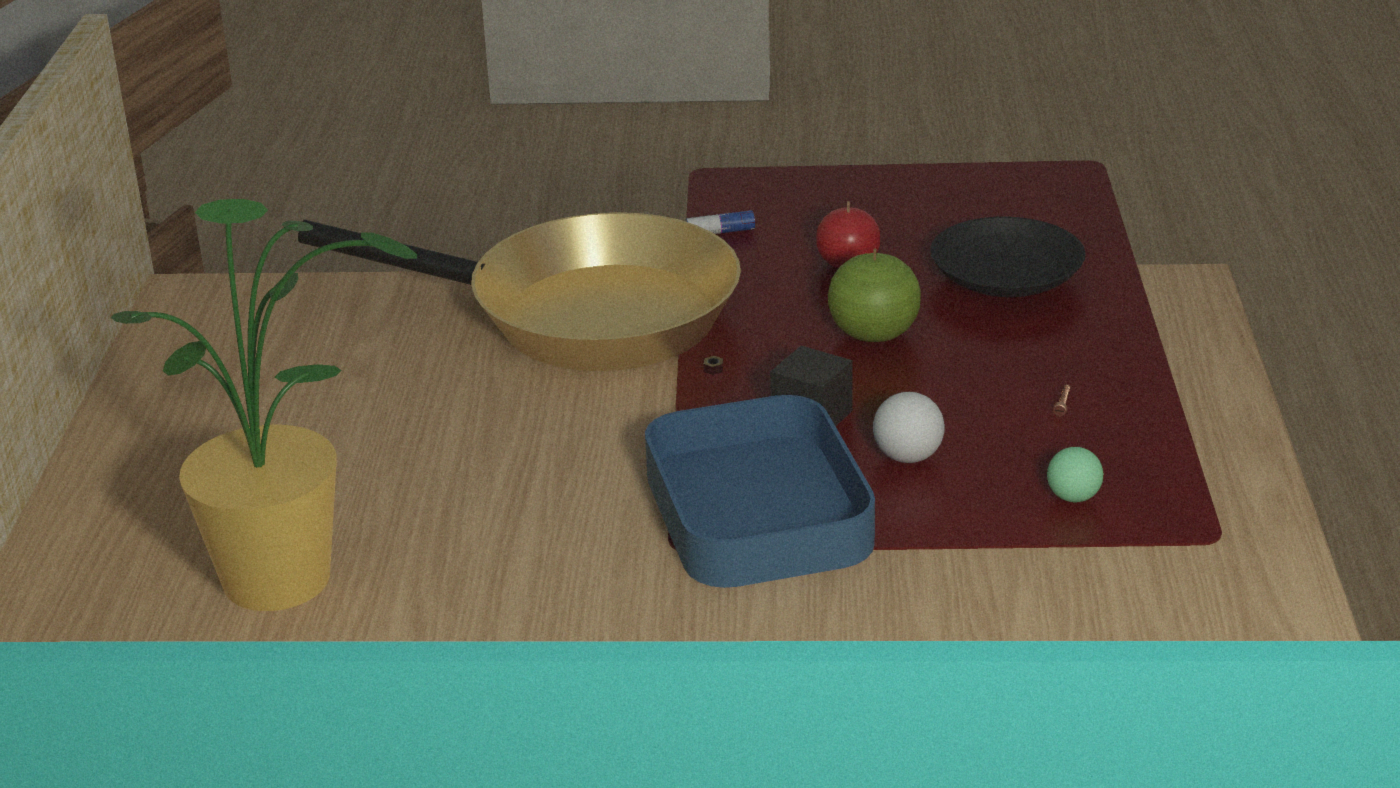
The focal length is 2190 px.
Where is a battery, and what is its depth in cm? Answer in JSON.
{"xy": [725, 222], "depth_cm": 209.6}
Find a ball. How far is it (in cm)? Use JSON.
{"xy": [908, 427], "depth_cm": 171.6}
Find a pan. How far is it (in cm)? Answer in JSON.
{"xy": [586, 285], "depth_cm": 201.7}
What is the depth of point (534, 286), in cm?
201.9
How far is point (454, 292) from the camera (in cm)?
202.7
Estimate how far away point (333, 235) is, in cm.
198.2
